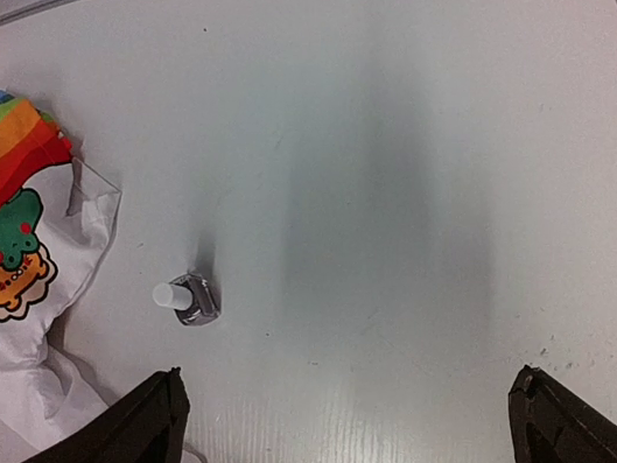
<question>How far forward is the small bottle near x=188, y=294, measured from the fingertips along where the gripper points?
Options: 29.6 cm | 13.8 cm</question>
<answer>13.8 cm</answer>
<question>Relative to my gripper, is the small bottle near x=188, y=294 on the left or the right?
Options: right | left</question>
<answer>left</answer>
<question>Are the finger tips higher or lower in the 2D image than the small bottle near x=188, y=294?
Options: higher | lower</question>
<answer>lower</answer>
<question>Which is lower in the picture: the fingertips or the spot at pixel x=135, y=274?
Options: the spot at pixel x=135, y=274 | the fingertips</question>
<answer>the fingertips</answer>
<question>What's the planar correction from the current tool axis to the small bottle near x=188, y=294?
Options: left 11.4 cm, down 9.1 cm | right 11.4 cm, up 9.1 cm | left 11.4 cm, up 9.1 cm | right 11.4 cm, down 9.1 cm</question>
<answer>left 11.4 cm, down 9.1 cm</answer>
